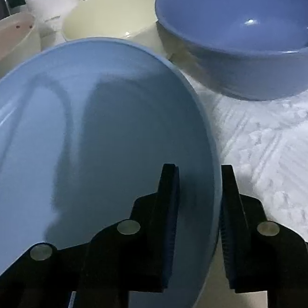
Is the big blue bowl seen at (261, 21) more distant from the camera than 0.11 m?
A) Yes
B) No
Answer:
A)
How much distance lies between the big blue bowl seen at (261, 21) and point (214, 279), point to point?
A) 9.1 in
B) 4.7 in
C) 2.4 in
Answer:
A)
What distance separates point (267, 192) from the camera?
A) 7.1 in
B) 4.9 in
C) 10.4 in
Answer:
A)
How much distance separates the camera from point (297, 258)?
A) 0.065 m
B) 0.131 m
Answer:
A)
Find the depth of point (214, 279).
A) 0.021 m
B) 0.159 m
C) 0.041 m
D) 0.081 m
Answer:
B)
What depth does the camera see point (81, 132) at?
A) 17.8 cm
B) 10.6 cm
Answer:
A)
